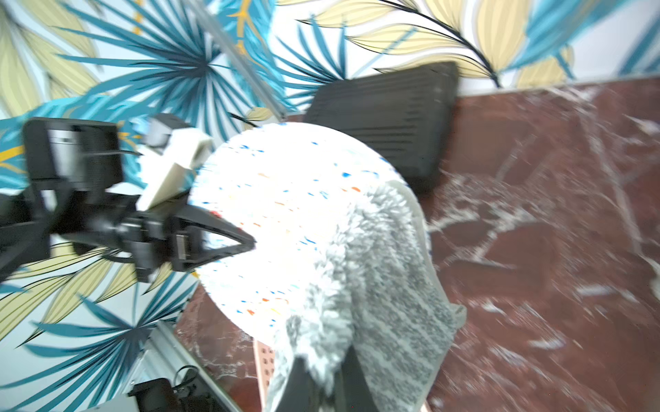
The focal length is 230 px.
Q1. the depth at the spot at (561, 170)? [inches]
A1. About 14.3 inches

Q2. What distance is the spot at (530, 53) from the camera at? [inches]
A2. About 17.0 inches

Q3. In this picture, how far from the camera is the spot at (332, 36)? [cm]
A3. About 55.7 centimetres

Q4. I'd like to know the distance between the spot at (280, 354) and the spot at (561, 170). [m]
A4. About 0.488 metres

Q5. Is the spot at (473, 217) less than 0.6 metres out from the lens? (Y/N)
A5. Y

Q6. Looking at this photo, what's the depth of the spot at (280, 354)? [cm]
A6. About 8.6 centimetres

